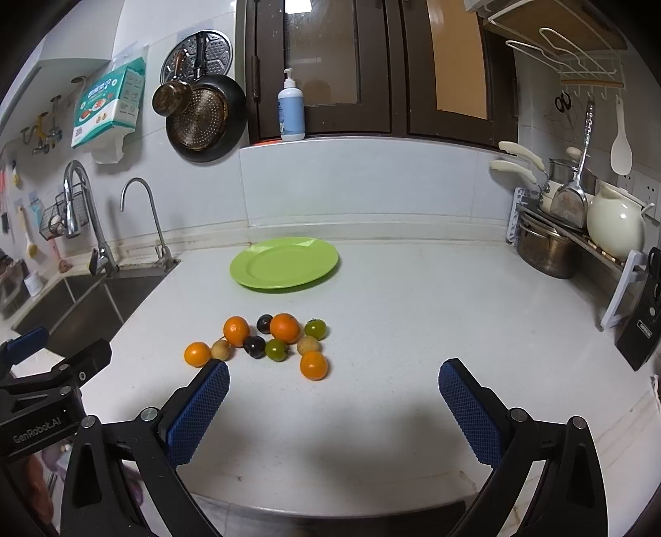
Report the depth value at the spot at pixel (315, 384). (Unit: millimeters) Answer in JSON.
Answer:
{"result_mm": 268}
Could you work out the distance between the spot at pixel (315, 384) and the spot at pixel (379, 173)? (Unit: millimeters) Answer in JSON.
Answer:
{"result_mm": 475}
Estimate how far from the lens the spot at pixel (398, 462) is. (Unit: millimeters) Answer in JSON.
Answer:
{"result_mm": 183}
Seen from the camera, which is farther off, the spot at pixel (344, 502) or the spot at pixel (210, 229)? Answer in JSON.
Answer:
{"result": "spot at pixel (210, 229)"}
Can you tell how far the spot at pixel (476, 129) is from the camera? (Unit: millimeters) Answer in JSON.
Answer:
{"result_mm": 516}
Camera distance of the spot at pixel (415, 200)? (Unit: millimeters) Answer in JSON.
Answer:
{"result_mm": 573}
